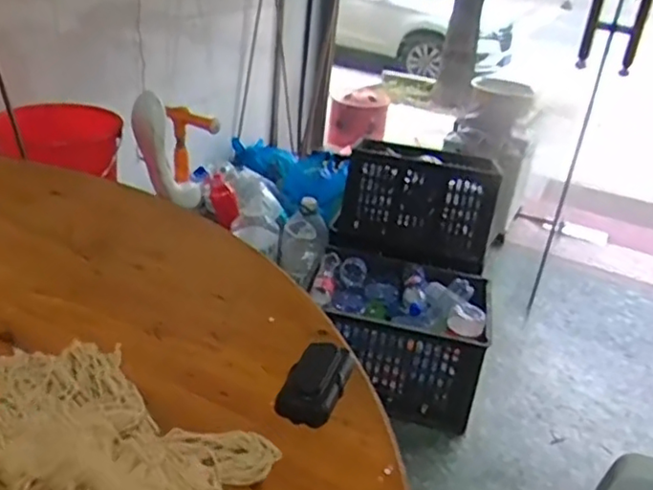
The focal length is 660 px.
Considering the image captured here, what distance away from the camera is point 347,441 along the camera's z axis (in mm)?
583

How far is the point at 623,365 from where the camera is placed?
212.2 centimetres

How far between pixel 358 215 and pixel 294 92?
3.391 ft

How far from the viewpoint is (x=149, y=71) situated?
2.648 m

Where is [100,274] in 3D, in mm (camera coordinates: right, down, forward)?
(-266, 34, 775)

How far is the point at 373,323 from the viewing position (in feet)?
5.380

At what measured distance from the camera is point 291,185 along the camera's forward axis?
8.472 ft

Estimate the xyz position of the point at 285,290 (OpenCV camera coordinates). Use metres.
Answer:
(-0.049, 0.054, 0.776)

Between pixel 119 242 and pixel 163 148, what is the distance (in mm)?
832

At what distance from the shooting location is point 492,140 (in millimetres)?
2543

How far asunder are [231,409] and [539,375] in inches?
59.71

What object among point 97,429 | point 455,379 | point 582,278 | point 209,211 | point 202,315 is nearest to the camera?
point 97,429

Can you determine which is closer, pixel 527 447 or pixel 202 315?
pixel 202 315

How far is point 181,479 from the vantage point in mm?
480

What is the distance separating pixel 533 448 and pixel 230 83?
5.851ft

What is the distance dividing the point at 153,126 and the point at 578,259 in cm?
183.1

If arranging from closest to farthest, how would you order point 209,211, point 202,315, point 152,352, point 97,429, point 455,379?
point 97,429
point 152,352
point 202,315
point 455,379
point 209,211

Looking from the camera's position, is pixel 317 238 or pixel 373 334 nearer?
pixel 373 334

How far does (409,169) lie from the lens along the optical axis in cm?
187.0

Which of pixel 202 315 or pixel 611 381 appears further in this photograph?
pixel 611 381

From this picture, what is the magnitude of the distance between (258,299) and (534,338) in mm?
1534

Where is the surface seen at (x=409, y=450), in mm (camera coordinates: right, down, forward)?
(206, 508, 1627)

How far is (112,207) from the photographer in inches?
36.71
